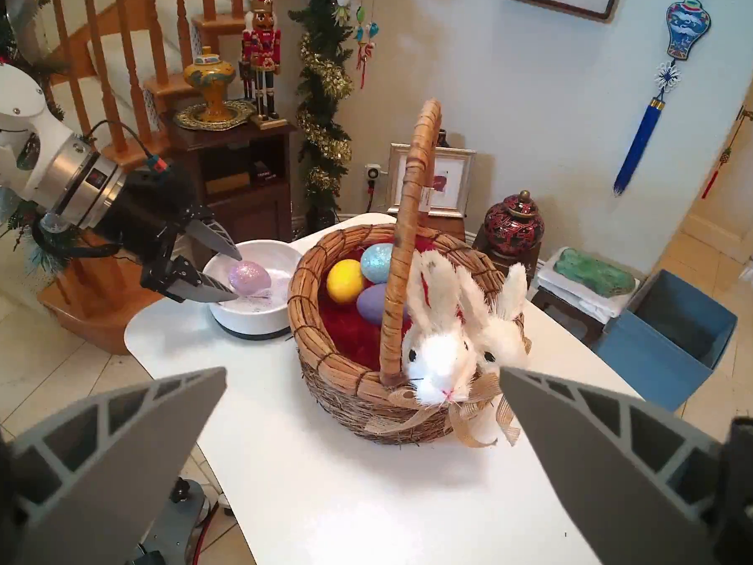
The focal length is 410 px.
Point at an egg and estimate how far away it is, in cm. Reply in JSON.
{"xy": [249, 277], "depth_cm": 49.3}
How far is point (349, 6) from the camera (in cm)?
115.6
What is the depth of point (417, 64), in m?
1.452
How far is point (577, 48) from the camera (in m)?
1.226
